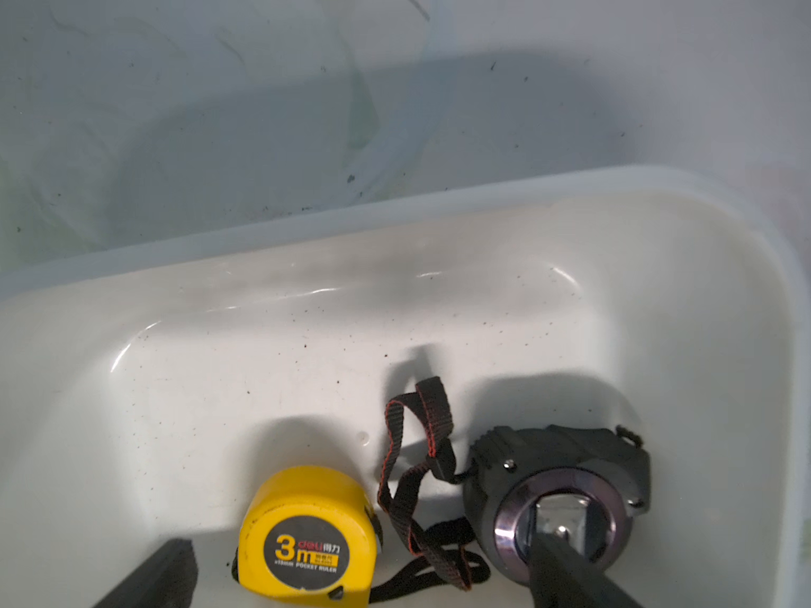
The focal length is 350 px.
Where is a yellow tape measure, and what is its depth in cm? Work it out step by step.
Pixel: (306, 538)
Endpoints: (243, 523), (377, 547)
Size in pixels = sqrt((377 - 243)^2 + (547 - 523)^2) = 136 px
Physical size ≈ 5.4 cm
Distance from the camera = focal length * physical size / size in pixels = 350 * 5.4 / 136 = 13.9 cm
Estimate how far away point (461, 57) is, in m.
0.136
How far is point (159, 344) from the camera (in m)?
0.152
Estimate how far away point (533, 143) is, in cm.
14.2
